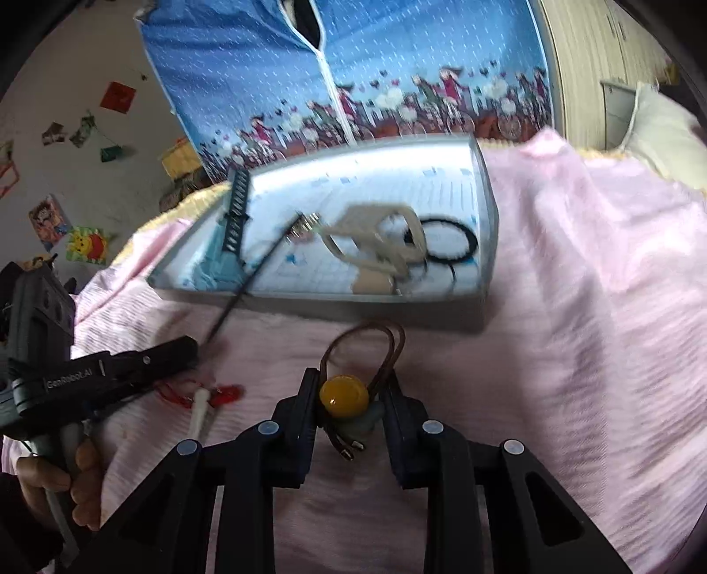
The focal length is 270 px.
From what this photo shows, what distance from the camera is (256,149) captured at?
3.089 ft

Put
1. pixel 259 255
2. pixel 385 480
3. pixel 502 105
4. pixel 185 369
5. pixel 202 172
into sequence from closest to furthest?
1. pixel 385 480
2. pixel 185 369
3. pixel 259 255
4. pixel 502 105
5. pixel 202 172

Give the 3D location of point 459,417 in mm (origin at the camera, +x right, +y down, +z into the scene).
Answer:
(47, 47, 103)

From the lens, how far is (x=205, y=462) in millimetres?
63

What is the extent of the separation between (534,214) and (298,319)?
17.5 centimetres

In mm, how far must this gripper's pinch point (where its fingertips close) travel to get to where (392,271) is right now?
69

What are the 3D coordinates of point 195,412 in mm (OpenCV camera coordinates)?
(-99, 67, 145)

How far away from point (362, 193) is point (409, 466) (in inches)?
10.42

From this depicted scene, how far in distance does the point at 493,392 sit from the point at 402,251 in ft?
0.286

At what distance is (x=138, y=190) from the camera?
1.584 metres

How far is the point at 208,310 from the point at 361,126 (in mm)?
870

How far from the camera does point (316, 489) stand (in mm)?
96

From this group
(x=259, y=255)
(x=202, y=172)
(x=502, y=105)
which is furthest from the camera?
(x=202, y=172)

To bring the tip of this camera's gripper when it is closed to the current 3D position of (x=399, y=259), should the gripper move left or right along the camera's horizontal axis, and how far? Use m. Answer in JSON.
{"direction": "right", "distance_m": 0.026}

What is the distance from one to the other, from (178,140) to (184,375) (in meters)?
1.728

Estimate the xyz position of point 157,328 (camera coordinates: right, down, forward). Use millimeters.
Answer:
(-203, 22, 235)

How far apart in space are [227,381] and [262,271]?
0.107 m

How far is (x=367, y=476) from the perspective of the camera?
0.096m

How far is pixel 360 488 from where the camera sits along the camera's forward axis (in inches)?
3.65

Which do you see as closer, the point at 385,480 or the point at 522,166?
the point at 385,480

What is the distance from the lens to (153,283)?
26.0 centimetres

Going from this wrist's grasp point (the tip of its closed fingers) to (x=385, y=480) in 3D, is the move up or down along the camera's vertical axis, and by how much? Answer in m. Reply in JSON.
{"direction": "down", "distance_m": 0.033}

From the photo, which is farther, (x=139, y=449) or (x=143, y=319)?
(x=143, y=319)

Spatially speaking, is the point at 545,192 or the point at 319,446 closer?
the point at 319,446

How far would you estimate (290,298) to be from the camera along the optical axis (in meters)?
0.159

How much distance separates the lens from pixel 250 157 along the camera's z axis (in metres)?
0.980

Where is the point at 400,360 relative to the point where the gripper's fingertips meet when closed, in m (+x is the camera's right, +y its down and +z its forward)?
(0.025, -0.010, 0.006)
